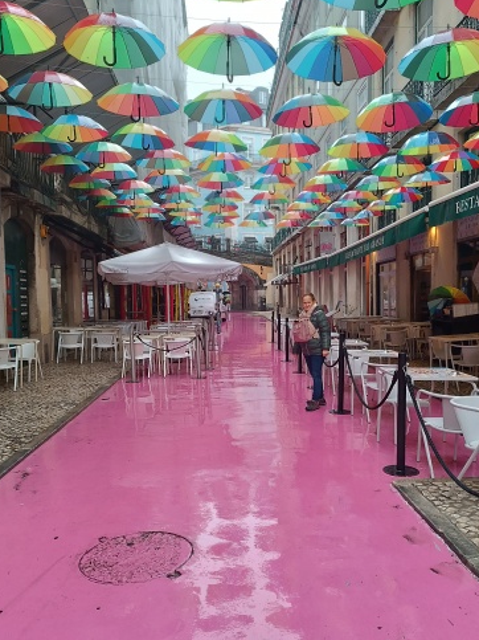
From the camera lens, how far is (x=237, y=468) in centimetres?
545

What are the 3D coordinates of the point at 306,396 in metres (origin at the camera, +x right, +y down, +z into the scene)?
(1.22, 1.40, 9.34)

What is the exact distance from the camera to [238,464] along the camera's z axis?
5574mm

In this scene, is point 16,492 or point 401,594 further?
point 16,492

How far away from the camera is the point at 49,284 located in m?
16.0

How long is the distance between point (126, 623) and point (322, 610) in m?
1.09

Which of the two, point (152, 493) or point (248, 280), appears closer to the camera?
point (152, 493)

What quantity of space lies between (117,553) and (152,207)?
1715cm

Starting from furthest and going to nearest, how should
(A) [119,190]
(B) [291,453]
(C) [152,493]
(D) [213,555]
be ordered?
(A) [119,190], (B) [291,453], (C) [152,493], (D) [213,555]

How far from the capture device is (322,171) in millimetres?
13121

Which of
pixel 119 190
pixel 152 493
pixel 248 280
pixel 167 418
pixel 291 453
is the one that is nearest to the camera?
pixel 152 493

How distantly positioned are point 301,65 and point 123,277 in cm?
650

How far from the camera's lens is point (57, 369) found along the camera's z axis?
13515 millimetres

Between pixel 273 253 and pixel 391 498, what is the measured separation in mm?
51946

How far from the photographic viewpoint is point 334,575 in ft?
10.6

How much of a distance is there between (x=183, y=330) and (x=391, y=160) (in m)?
7.07

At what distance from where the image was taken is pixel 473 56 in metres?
7.74

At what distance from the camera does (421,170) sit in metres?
12.6

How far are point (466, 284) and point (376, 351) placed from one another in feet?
24.2

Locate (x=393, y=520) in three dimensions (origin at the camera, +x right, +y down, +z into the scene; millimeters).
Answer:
(1229, 1593, 4035)

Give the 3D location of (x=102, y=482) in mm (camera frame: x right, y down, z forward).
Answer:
(-1348, 1607, 5116)

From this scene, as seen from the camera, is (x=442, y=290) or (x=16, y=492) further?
(x=442, y=290)

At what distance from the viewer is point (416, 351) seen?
47.7 ft
